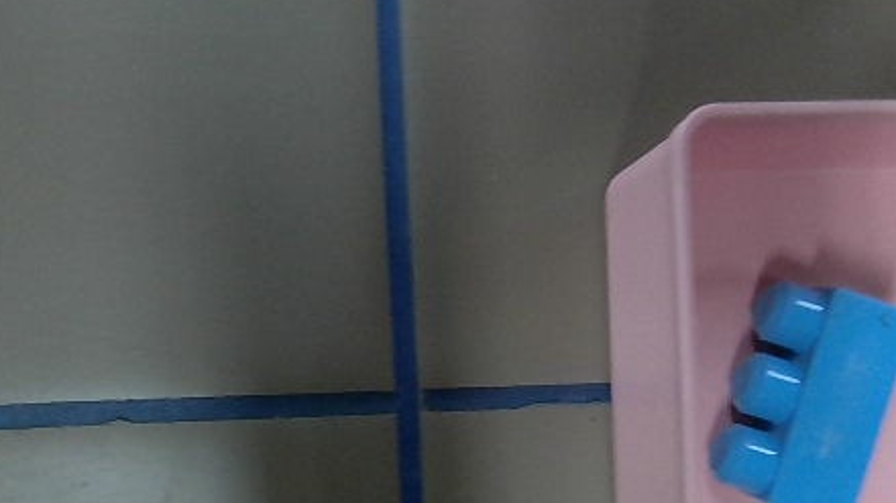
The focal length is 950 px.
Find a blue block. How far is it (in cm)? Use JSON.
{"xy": [819, 389], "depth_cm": 40.4}
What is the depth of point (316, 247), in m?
0.401
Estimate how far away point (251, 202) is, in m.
0.396
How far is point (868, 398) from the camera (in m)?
0.405
